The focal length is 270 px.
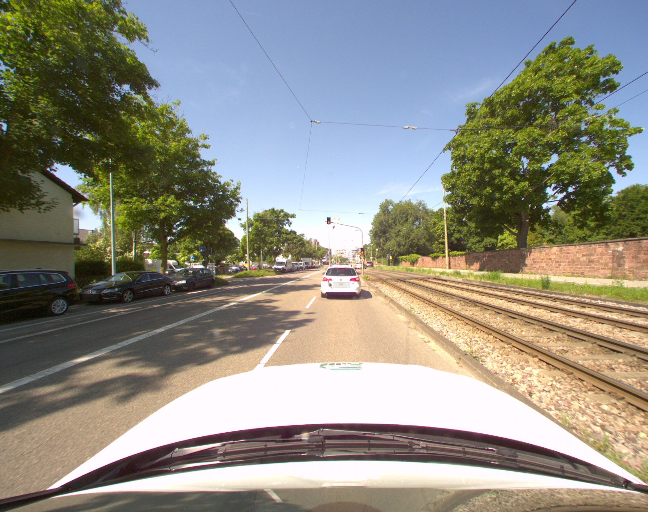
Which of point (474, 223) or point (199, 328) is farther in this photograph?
point (474, 223)

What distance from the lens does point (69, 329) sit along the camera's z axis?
723 cm

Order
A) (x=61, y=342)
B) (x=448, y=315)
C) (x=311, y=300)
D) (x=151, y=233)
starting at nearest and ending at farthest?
1. (x=61, y=342)
2. (x=448, y=315)
3. (x=311, y=300)
4. (x=151, y=233)

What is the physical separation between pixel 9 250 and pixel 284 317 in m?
20.1

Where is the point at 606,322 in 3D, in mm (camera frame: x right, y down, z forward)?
(6547, 1511, 5787)

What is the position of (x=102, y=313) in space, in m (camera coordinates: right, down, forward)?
(-7.92, 2.04, 9.92)

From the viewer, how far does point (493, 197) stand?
1952 cm

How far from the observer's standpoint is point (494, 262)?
80.2 ft

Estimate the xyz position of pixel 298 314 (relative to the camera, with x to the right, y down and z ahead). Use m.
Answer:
(-0.75, 1.71, 7.90)

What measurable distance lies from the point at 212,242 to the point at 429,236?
55.3 m

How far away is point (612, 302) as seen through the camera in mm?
7821

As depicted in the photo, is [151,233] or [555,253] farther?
[151,233]

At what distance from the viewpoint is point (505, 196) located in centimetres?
1913

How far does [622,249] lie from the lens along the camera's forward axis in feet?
42.3

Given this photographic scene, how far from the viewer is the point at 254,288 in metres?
17.7

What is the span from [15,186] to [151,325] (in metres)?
8.04

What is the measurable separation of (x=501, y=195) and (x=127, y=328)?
71.3 feet

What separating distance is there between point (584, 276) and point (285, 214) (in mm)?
41987

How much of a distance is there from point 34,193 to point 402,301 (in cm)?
1460

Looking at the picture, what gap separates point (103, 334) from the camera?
244 inches

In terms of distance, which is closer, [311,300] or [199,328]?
[199,328]

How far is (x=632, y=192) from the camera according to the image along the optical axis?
5291 centimetres

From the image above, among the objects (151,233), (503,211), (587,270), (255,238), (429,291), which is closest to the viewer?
(429,291)
